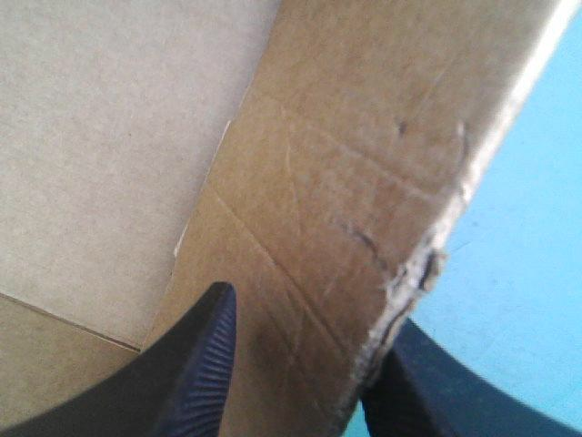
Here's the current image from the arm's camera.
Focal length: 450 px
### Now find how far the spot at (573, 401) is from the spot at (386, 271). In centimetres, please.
18.5 centimetres

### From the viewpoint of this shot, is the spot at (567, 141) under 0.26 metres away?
yes

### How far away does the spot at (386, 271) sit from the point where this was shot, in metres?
0.087 metres

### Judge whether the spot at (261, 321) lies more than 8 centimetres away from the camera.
yes

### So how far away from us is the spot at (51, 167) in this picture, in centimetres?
19.8 centimetres

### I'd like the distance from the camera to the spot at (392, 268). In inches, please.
3.4 inches

